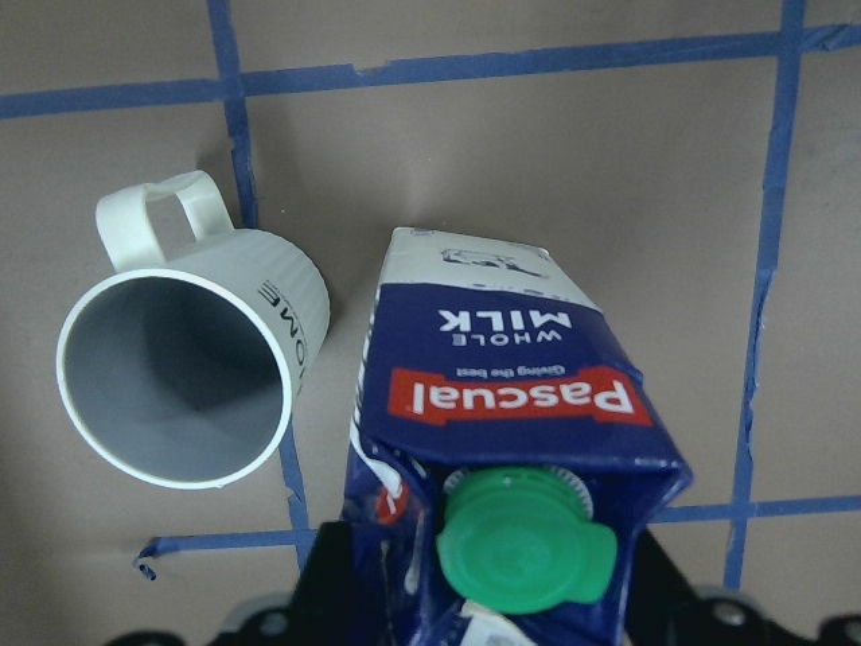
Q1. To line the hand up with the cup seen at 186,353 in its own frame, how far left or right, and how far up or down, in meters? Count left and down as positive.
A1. 0.129, -0.028

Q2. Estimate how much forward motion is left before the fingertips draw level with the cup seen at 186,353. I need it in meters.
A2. 0.138

